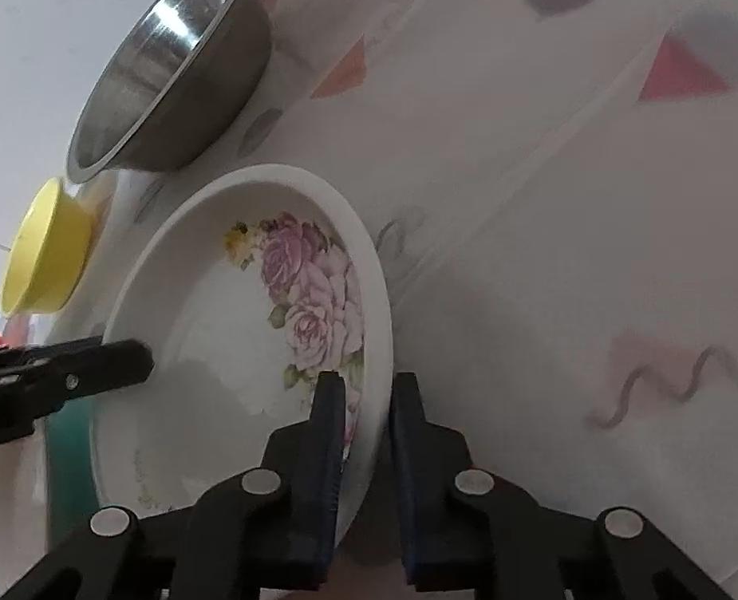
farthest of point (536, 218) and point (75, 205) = point (75, 205)
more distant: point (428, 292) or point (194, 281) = point (194, 281)
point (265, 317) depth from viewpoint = 16.9 centimeters
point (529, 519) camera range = 7.0 centimeters
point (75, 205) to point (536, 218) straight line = 30.9 centimeters
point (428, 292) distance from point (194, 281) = 10.0 centimeters
